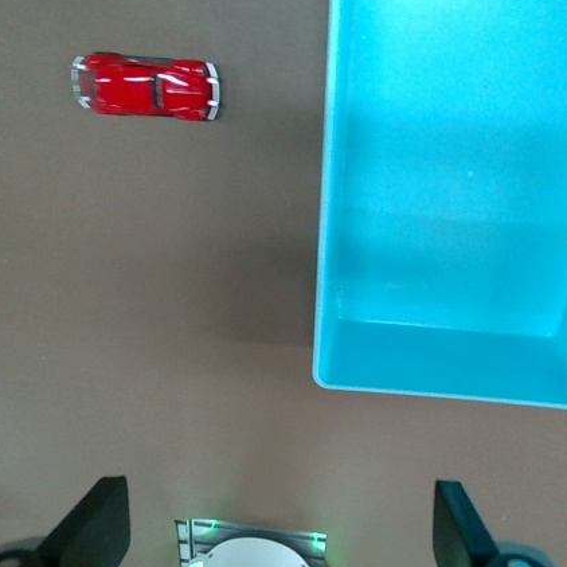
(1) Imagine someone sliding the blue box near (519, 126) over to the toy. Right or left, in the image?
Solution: left
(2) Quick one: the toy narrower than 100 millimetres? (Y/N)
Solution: Y
